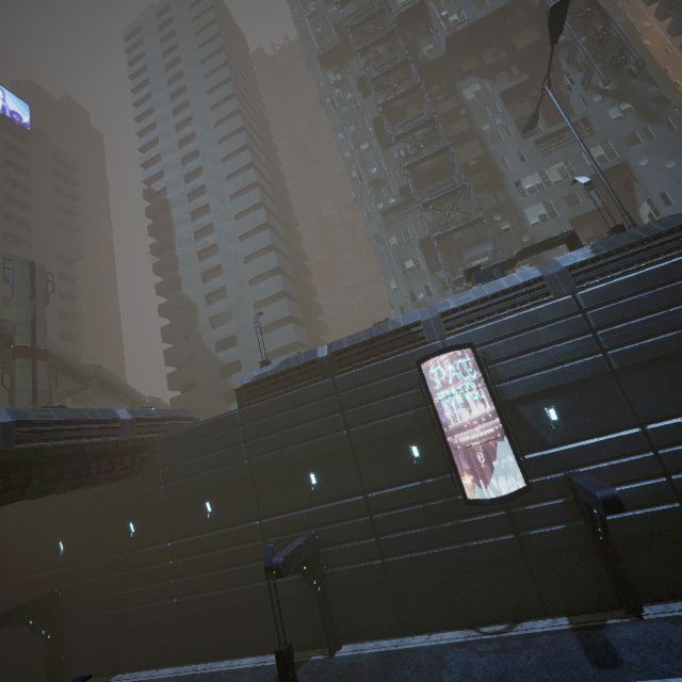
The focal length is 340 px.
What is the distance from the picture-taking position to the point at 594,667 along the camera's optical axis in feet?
34.8

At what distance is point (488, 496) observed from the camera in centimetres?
1481

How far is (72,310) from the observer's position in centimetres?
4719

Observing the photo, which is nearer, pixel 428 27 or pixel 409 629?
pixel 409 629

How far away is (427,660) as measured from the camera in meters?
13.1

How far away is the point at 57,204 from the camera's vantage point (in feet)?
168

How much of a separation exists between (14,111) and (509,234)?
2727 inches

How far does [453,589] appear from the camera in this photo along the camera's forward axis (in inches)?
581

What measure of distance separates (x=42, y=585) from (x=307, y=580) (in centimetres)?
1952

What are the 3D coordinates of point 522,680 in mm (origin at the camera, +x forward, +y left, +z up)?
(10914, -5815, -10863)

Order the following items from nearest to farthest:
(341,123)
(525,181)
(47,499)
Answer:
(47,499), (525,181), (341,123)

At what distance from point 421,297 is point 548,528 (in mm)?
21437

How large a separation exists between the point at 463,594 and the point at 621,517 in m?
7.07

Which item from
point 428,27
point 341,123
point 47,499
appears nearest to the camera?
point 47,499

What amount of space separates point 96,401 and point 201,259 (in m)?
19.6

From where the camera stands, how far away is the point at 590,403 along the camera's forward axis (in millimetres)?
14422

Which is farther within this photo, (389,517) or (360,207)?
(360,207)

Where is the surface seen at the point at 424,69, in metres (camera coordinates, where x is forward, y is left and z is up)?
(35.41, -8.69, 28.16)

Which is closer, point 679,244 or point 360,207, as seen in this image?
point 679,244

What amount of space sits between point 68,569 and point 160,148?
49989 millimetres

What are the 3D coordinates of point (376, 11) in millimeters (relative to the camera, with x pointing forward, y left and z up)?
(36875, -3860, 35665)

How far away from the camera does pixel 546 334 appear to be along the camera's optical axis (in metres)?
15.3

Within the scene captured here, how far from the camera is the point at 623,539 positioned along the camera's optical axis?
13250 mm
